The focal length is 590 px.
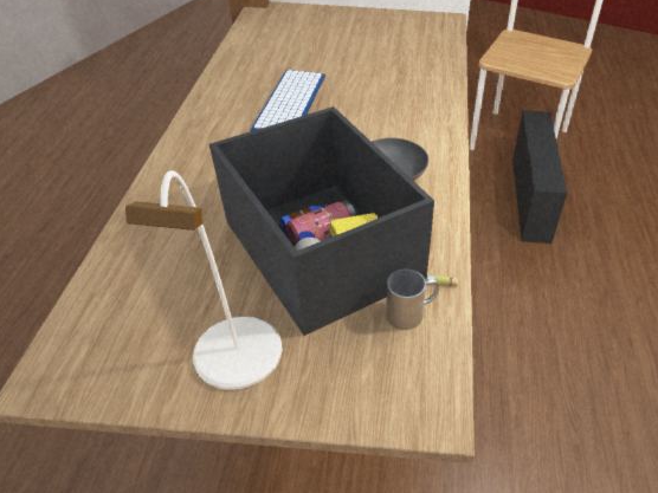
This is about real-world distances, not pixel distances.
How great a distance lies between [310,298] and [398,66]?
1139mm

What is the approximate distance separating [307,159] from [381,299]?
40.4 cm

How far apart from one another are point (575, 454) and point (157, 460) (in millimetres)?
1274

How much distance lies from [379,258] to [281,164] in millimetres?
389

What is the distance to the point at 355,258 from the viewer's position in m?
1.115

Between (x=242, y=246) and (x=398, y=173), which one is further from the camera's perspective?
(x=242, y=246)

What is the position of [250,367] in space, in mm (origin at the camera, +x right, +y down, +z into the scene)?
(-145, 225, 1115)

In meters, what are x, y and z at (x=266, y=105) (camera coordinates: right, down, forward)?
(-0.180, -0.416, 1.790)

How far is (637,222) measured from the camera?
248.3 cm

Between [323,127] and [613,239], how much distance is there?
5.294 ft

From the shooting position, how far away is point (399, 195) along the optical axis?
1.225 m

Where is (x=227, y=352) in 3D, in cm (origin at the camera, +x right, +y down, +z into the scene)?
(-19.0, 20.2, 114.2)

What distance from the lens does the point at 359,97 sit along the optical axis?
1843mm

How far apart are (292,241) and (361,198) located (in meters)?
0.201

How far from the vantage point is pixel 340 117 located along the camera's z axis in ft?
4.433

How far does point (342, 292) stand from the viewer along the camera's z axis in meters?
1.159

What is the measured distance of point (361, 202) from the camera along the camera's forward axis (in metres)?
1.415

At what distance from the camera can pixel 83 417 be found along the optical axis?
1081 millimetres

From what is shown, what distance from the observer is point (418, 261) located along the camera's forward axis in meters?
1.224
